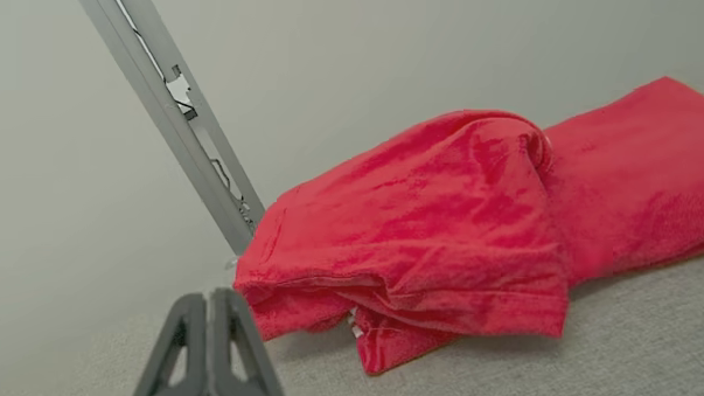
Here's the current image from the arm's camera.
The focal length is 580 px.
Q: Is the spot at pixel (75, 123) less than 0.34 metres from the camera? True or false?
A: false
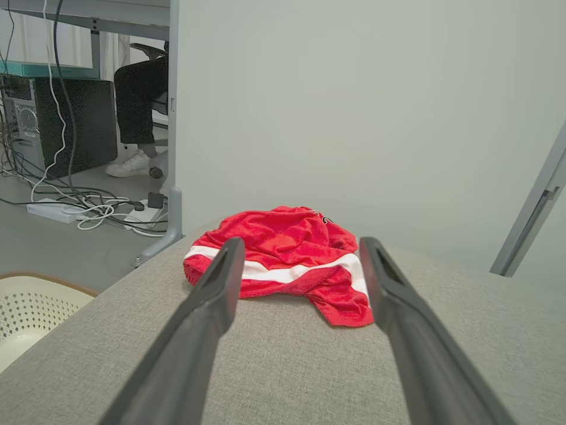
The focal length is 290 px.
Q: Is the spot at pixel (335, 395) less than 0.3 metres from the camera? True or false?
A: true
